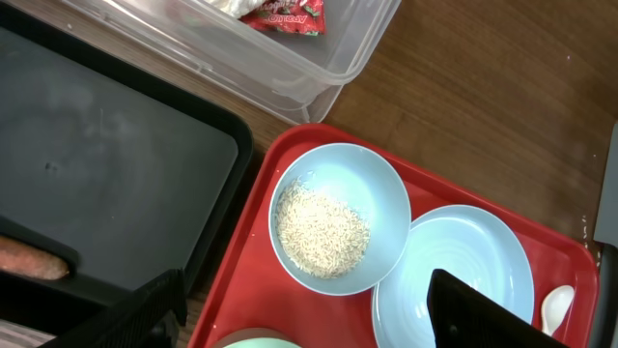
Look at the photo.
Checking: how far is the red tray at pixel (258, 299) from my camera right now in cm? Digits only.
27.2

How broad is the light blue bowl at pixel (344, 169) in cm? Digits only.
11.8

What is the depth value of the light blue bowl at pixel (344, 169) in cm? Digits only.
28.6

